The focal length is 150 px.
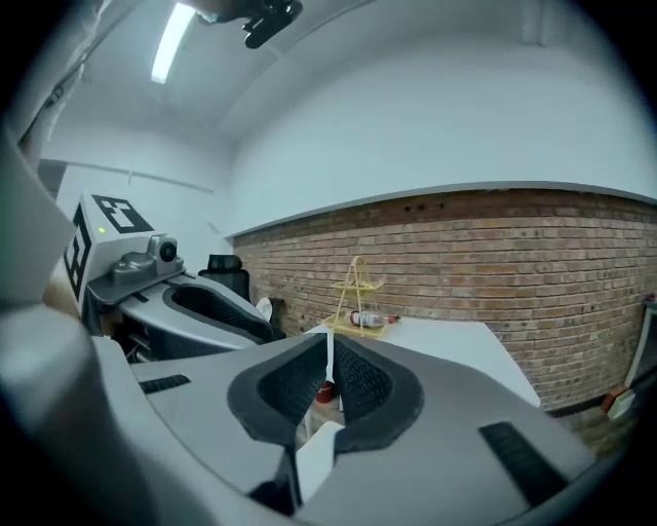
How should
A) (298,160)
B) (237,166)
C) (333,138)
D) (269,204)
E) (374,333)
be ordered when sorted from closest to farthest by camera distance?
(374,333), (333,138), (298,160), (269,204), (237,166)

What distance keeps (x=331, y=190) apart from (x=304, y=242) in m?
0.47

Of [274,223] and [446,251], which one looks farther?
[274,223]

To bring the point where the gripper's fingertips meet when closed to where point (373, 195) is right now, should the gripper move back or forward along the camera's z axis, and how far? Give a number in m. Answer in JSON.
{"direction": "forward", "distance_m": 0.685}

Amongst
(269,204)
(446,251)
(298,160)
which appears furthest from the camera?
(269,204)

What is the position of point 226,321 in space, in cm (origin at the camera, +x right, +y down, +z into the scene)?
(-10.2, 5.9, 13.0)

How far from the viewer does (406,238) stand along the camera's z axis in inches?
32.09

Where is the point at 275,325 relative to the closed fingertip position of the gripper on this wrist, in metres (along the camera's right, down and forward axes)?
(-0.535, 0.577, 1.307)

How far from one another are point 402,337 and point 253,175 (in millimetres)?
2022

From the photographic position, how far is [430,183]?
625mm

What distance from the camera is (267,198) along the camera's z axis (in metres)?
1.35

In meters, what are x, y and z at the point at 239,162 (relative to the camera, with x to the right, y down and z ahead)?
(-1.319, -1.410, 1.848)

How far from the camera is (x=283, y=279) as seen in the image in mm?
1369

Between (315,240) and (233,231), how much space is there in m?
1.27

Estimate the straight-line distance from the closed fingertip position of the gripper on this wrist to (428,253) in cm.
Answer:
83.0

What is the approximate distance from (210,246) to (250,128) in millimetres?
1849

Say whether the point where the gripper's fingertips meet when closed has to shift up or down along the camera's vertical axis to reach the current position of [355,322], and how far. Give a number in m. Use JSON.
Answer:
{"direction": "down", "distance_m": 0.217}

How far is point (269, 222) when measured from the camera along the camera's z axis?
131.4cm

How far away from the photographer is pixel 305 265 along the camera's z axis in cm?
122.5

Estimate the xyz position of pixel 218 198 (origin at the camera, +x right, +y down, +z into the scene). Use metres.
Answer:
(-1.669, -0.913, 1.925)

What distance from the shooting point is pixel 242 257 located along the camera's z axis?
1.86 m

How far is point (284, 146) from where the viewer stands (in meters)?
1.25

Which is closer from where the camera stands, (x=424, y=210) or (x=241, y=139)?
(x=424, y=210)

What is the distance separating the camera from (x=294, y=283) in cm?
129.4

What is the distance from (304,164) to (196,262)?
1.89 metres

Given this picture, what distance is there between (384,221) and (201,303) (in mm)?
921
